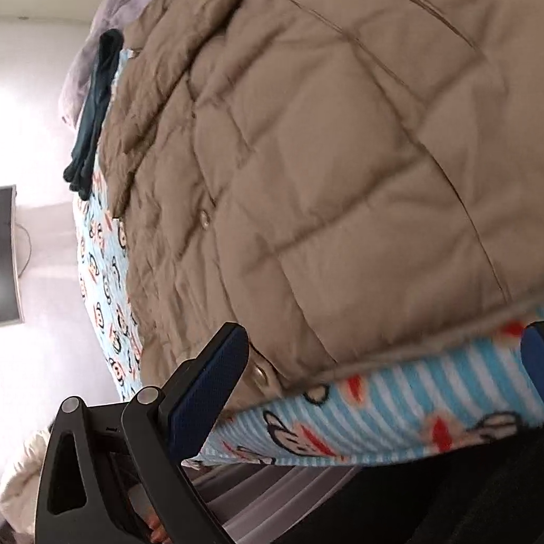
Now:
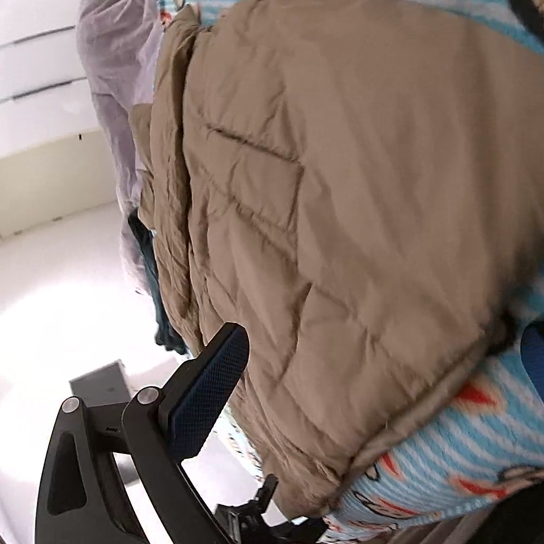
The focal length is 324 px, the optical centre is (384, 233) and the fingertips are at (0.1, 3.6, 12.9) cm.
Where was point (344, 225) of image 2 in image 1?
[514, 128]
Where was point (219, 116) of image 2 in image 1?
out of view
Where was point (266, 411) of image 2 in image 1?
[224, 286]
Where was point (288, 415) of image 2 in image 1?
[268, 296]
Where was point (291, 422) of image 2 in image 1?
[269, 305]
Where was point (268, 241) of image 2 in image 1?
[388, 99]
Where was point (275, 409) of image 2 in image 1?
[249, 285]
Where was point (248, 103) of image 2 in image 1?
out of view
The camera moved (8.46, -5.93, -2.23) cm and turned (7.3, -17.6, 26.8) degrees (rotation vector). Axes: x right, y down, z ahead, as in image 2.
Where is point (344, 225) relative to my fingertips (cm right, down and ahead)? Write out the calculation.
In image 1: (514, 128)
Lens distortion: significant, but it mostly cancels in the depth
Without the rotation = (514, 128) rotated by (-7.3, 17.6, -26.8) degrees = (571, 82)
Shift in x = 571 - 344 = 227 px
Pixels from centre = 571 - 384 = 187 px
Depth = (focal length × move right - pixels from centre × move ahead) / shift = (324 × 8.46 - 187 × (-2.23)) / 227 = (2741.04 - (-417.01)) / 227 = 3158.05 / 227 = 13.9 cm
Right of the camera = (x - centre x) × depth / focal length = (344 - 384) × 13.9 / 324 = -1.7 cm
Down from the camera = (y - centre y) × depth / focal length = (225 - 233) × 13.9 / 324 = -0.3 cm
From the fingertips = (right, down, depth) - fingertips = (-1.7, -0.3, 13.9) - (0.1, 3.6, 12.9) = (-1.8, -3.9, 1.0) cm
Would the fingertips close on that exact spot? no
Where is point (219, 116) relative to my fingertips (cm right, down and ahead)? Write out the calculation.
In image 1: out of view, so can't triangulate
Estimated depth ≈ 19.2 cm
Right of the camera ≈ -11.4 cm
Down from the camera ≈ -8.1 cm
From the fingertips = (right, down, depth) - fingertips = (-11.4, -8.1, 19.2) - (0.1, 3.6, 12.9) = (-11.5, -11.7, 6.3) cm
Would the fingertips close on that exact spot? no
